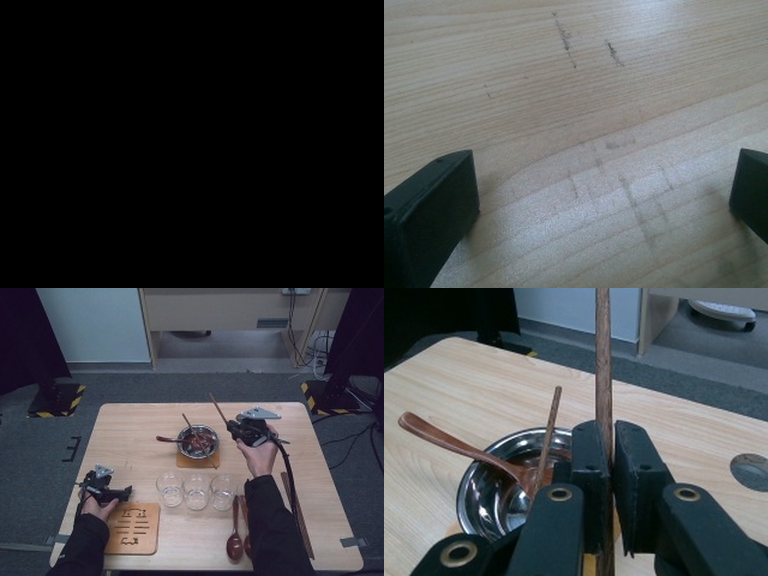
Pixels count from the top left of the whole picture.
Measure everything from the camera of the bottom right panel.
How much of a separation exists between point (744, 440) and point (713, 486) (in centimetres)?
8.2

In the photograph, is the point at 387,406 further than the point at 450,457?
Yes

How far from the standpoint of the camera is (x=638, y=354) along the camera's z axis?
1564 millimetres

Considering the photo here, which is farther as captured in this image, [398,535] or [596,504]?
[398,535]

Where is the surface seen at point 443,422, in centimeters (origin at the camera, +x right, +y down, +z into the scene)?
(-17.4, -1.3, 39.9)

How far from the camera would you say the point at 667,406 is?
1.277ft

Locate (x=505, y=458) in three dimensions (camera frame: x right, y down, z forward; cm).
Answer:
(-6.8, 2.6, 29.6)

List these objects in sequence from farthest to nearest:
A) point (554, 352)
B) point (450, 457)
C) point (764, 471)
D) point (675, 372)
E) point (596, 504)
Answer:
point (554, 352) > point (675, 372) > point (450, 457) > point (764, 471) > point (596, 504)

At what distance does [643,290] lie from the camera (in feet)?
4.425

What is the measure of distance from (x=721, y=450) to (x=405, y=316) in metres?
1.465

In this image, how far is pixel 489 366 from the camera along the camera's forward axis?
48.7 centimetres

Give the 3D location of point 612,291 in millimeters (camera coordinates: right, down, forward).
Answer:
(177, -674, 1429)

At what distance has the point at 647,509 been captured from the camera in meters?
0.077

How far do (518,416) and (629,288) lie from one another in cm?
121.4

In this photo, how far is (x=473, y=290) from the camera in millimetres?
1361

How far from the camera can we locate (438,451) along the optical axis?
1.183ft

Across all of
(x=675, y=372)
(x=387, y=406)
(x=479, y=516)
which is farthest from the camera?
(x=675, y=372)

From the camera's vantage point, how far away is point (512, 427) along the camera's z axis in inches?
14.99

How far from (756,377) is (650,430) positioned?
1.273 m

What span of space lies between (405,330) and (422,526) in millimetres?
1358

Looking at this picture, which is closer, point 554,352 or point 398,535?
point 398,535

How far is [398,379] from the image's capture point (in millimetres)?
480

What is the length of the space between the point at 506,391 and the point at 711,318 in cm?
176.7
